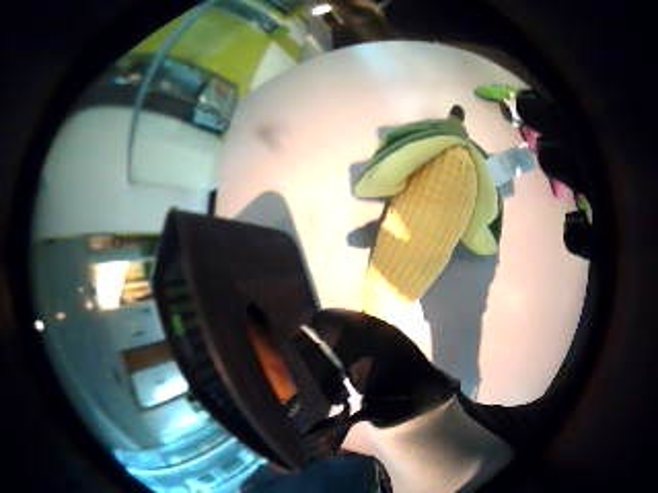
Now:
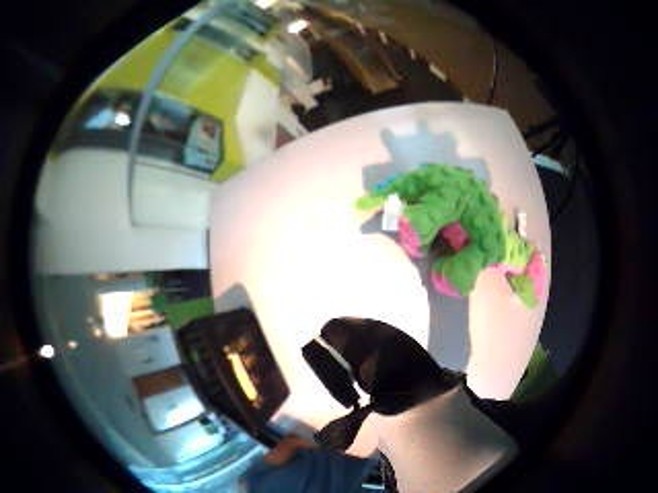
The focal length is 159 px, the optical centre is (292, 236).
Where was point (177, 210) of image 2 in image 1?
[181, 170]
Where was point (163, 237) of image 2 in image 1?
[162, 198]
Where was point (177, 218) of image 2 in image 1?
[180, 179]
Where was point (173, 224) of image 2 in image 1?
[175, 185]
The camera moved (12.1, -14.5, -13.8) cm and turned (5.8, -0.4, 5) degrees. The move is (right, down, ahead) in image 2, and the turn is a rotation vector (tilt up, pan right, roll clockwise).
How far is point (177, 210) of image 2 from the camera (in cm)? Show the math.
Match in image 1: (181, 170)
Lens distortion: too large to triangulate
Depth by eye ~ 156.6 cm
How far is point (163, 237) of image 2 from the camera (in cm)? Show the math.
Match in image 1: (162, 198)
Lens distortion: too large to triangulate
Depth by eye ~ 141.6 cm
